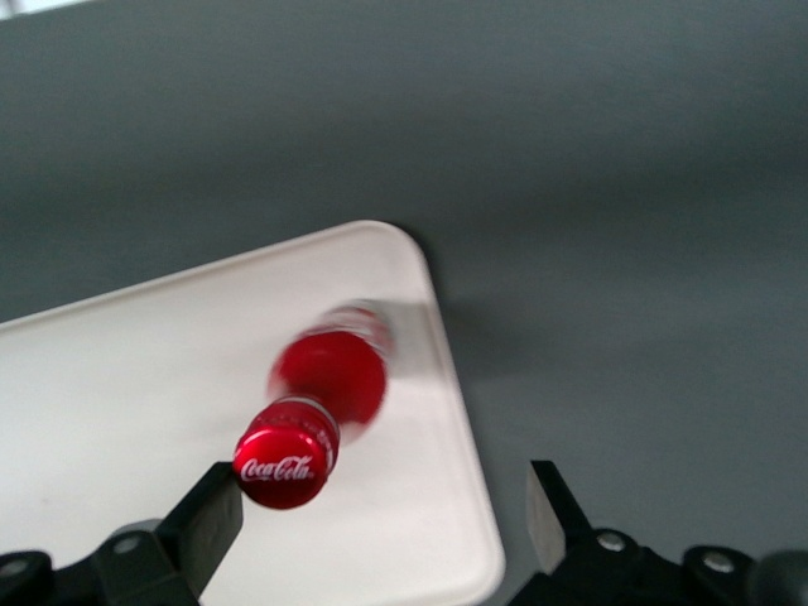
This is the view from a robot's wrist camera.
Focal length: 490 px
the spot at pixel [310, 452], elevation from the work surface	0.183 m.
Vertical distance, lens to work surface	0.309 m.
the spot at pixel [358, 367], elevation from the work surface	0.117 m.
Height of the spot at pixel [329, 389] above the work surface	0.139 m.
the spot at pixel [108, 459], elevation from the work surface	0.000 m.
